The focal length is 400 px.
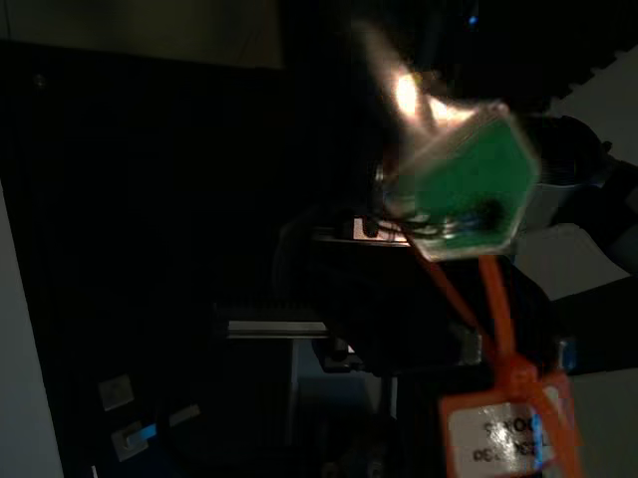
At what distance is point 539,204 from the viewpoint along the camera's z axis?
29.7cm

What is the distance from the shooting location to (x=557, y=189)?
294 mm

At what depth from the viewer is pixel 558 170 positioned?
0.292 metres

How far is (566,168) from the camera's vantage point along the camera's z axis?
0.292m
